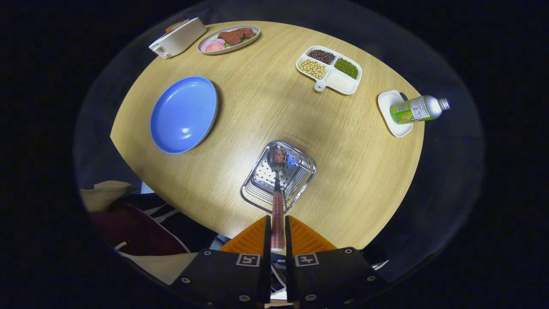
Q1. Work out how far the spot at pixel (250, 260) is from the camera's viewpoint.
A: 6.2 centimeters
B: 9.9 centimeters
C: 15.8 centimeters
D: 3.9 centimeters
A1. A

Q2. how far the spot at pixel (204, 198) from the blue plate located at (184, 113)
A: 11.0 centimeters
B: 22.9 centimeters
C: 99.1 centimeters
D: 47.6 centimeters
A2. B

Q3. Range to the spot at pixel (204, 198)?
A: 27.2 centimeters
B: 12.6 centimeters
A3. A

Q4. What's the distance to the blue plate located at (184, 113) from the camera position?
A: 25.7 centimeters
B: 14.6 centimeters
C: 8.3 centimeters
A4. A

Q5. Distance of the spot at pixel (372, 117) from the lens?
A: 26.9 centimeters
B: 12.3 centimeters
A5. A

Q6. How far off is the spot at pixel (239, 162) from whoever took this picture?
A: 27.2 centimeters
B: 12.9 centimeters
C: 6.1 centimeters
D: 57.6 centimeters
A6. A

